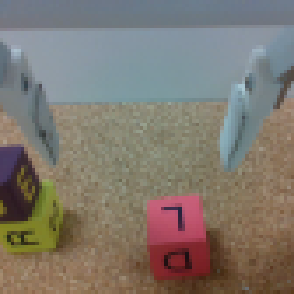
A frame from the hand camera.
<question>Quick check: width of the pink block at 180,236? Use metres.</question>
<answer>0.031</answer>
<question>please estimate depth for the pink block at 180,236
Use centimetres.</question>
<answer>20.6</answer>
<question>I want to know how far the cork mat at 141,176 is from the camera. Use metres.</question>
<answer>0.295</answer>
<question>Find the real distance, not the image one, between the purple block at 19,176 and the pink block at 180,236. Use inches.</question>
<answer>4.0</answer>
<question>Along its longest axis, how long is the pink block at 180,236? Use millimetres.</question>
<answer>45</answer>
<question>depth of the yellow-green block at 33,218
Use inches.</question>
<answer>9.1</answer>
